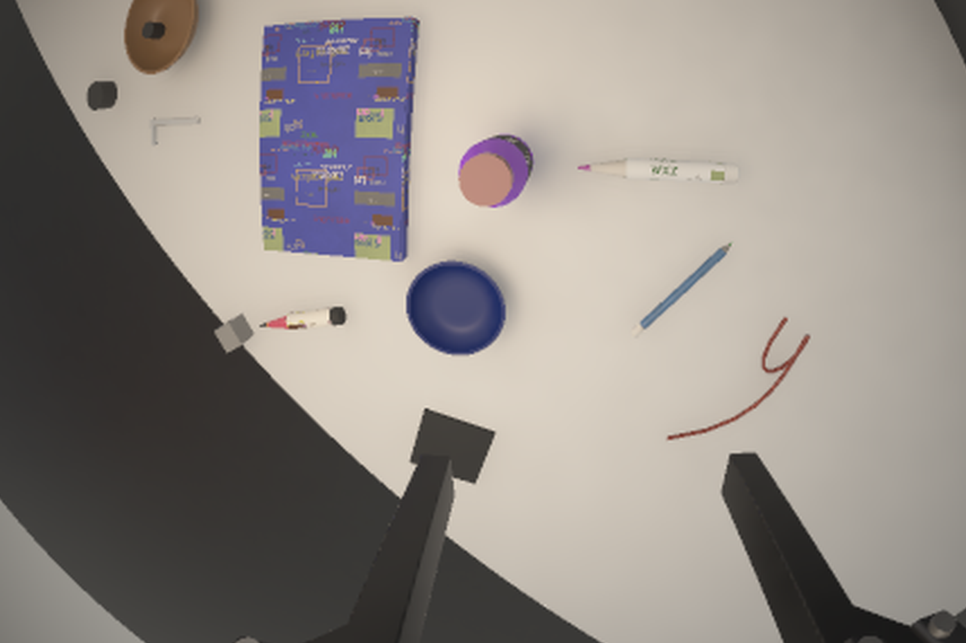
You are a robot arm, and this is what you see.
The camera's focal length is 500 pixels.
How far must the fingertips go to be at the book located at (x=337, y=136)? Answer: About 343 mm straight-line.
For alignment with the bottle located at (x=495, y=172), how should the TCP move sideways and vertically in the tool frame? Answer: Shift 40 mm left and 54 mm up.
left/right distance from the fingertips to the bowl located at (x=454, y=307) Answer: Roughly 88 mm left for the bowl located at (x=454, y=307).
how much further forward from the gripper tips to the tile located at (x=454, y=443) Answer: Something like 312 mm.
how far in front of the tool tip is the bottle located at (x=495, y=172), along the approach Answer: That'd be 193 mm.
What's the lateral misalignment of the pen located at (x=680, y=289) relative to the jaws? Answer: Maybe 97 mm right.
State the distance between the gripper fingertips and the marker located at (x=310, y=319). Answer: Distance is 375 mm.
